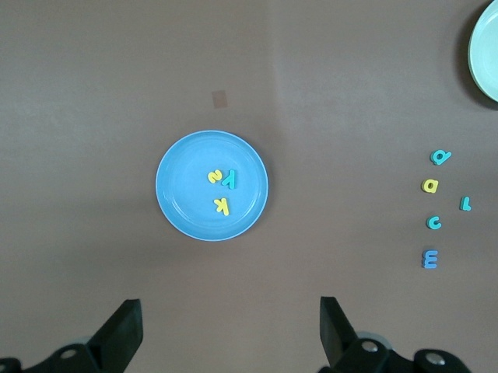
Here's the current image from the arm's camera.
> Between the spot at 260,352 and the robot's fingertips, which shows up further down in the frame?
The spot at 260,352
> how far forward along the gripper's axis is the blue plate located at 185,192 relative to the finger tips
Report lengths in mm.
390 millimeters
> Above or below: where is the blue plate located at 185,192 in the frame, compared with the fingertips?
Above
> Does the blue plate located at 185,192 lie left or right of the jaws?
Left
